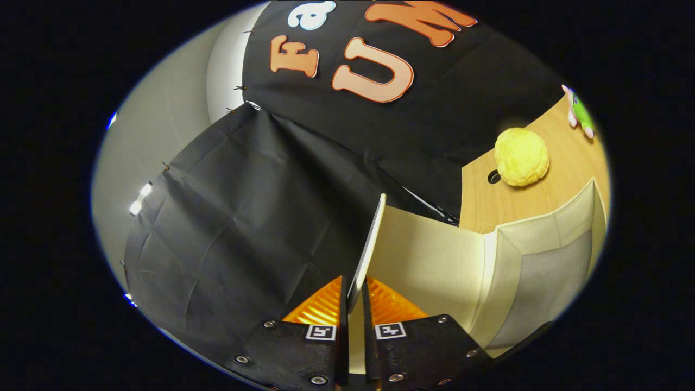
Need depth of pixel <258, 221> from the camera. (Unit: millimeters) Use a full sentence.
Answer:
The depth of pixel <258, 221> is 654 mm.
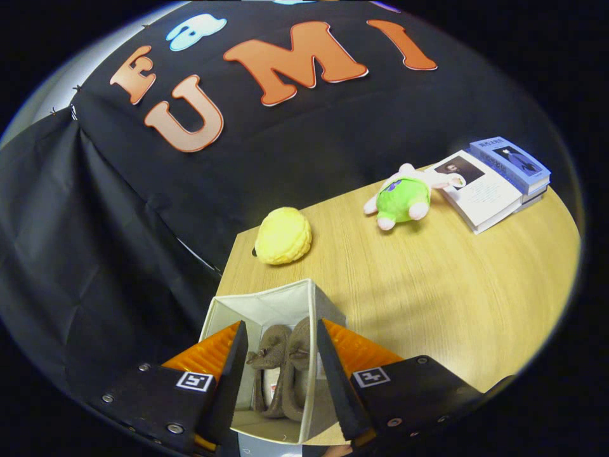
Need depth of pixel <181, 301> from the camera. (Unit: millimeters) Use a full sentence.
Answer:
The depth of pixel <181, 301> is 741 mm.
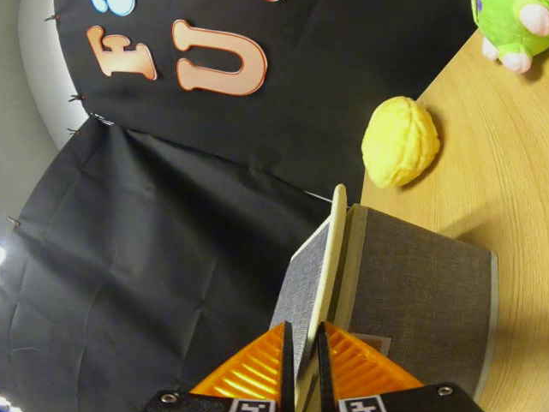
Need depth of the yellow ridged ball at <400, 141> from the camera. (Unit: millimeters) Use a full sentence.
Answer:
The depth of the yellow ridged ball at <400, 141> is 377 mm.
